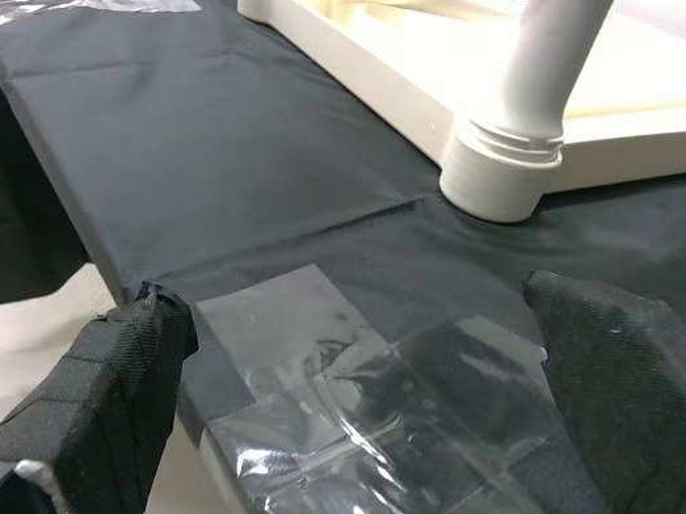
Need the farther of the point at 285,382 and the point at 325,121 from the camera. point at 325,121
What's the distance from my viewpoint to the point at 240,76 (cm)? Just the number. 34.4
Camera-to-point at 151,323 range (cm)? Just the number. 8.2
